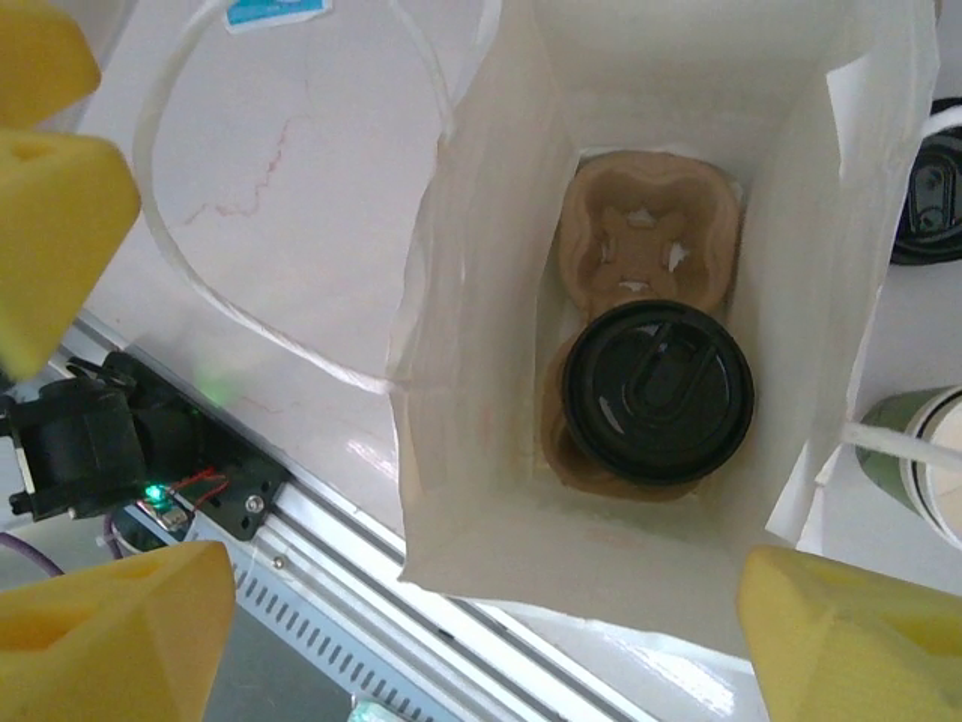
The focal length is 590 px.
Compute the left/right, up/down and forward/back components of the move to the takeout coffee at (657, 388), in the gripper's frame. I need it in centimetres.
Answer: right by 7.8; down by 5.8; forward by 16.4
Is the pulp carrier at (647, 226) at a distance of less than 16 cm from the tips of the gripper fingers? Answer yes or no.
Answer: No.
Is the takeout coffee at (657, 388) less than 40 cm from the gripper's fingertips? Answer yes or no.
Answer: Yes.
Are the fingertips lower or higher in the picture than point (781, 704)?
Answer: Higher.
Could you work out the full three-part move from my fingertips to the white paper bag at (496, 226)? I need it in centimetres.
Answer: right by 0.5; up by 1.1; forward by 18.1
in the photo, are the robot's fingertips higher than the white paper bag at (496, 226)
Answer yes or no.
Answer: No.
